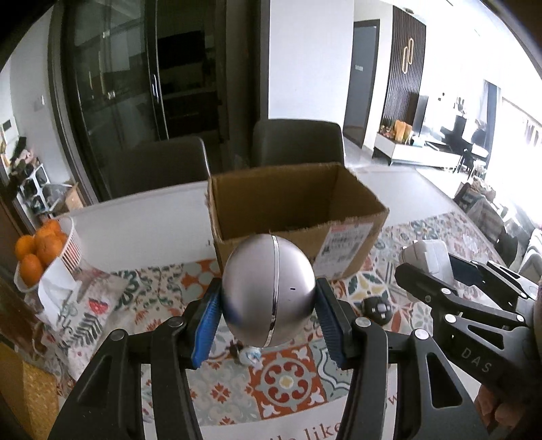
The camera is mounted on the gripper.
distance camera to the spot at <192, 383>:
22.3 cm.
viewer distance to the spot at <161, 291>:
33.0 cm.
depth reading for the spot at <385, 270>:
36.7 cm.
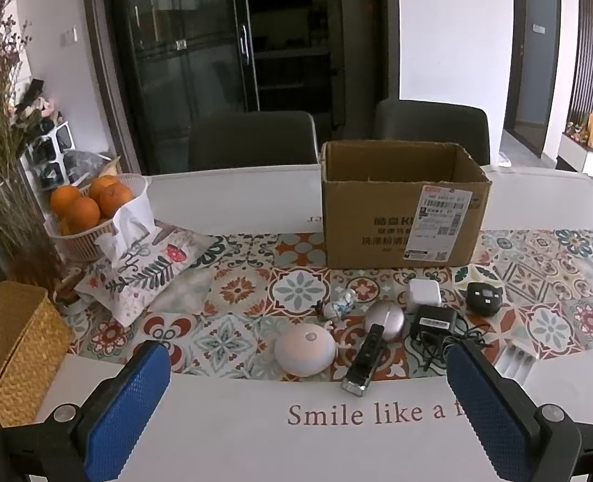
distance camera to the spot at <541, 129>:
296.2 cm.
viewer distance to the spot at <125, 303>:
42.9 cm.
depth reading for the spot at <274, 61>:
242.3 cm.
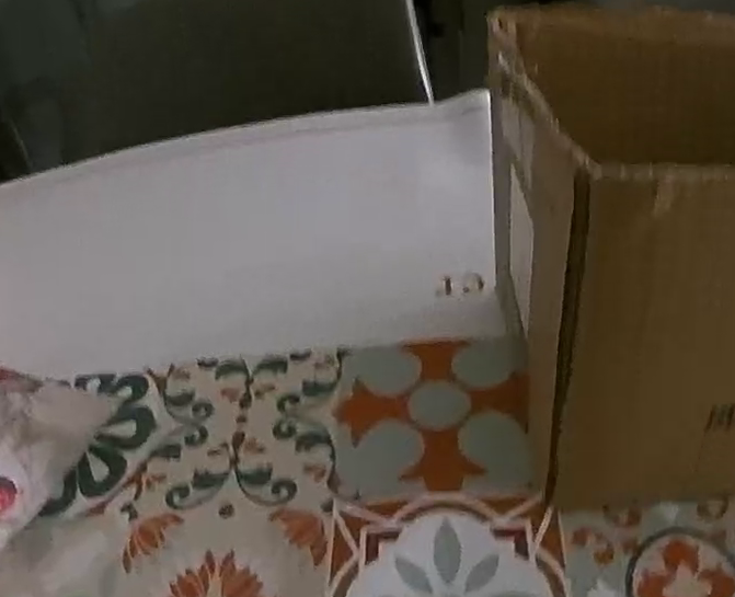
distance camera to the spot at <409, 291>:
37.0 cm.
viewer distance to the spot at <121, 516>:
27.9 cm.
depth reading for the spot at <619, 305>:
17.7 cm.
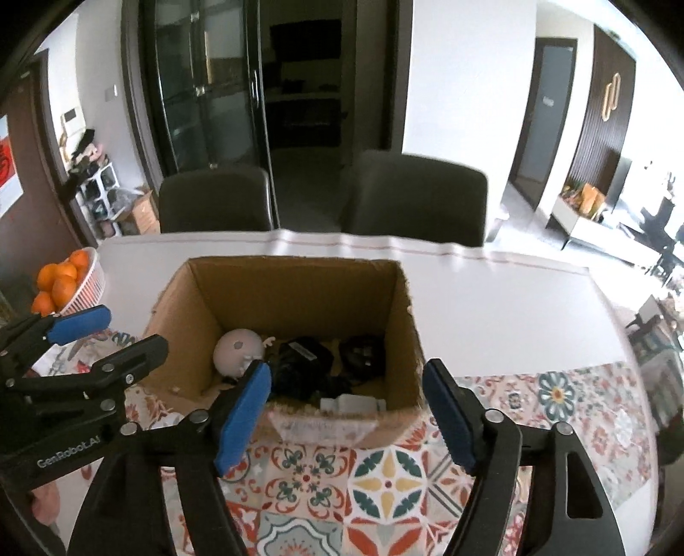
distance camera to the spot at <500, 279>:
45.5 cm.
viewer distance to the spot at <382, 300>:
28.0 cm.
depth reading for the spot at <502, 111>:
87.0 cm.
